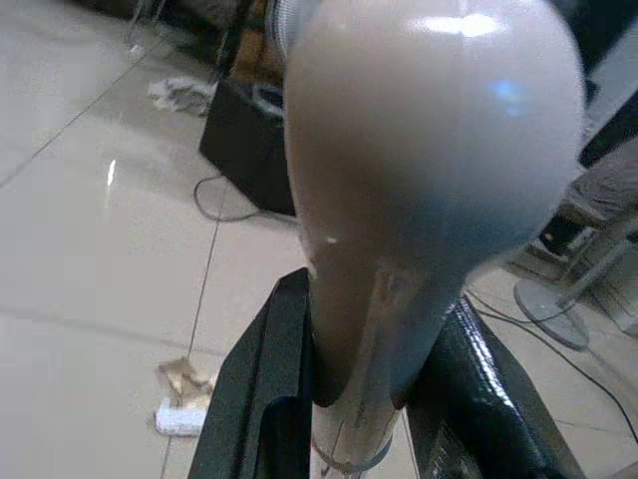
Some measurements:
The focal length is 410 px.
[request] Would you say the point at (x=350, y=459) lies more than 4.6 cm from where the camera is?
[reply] yes
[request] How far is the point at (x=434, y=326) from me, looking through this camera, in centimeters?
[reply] I'd say 6.2 cm.
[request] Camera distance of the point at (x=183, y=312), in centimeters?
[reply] 91.3 cm.
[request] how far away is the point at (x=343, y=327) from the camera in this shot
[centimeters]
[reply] It's roughly 6.3 cm from the lens.
